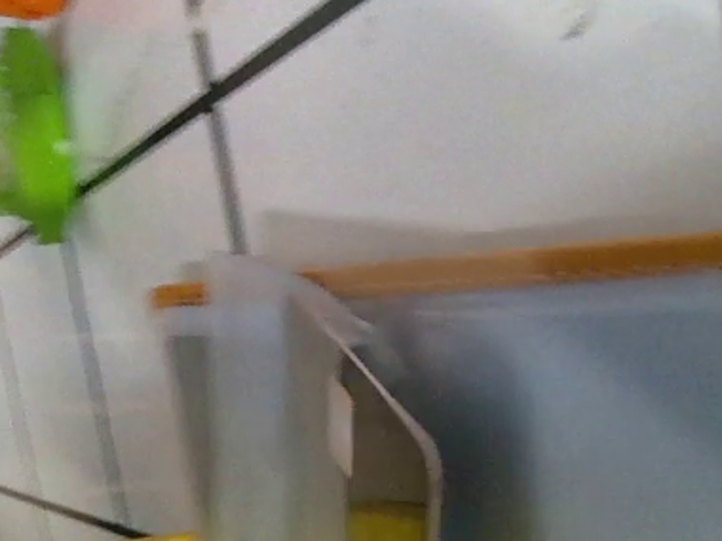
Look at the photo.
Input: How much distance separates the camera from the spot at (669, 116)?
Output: About 3.1 inches.
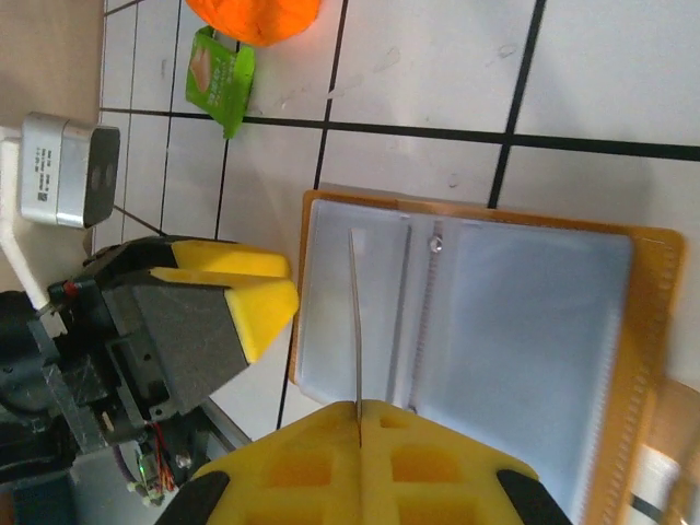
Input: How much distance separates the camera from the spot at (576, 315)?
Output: About 5.1 inches.
